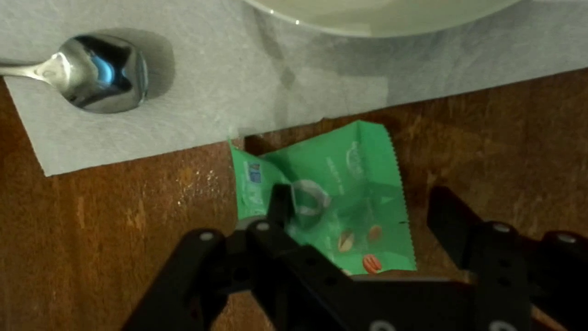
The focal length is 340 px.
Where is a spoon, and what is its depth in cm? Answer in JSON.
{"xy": [103, 73], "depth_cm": 15.1}
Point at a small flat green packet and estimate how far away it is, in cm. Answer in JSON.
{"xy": [353, 183], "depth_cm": 16.3}
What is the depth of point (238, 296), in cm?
20.1
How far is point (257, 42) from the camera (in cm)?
16.8
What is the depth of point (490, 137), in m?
0.170
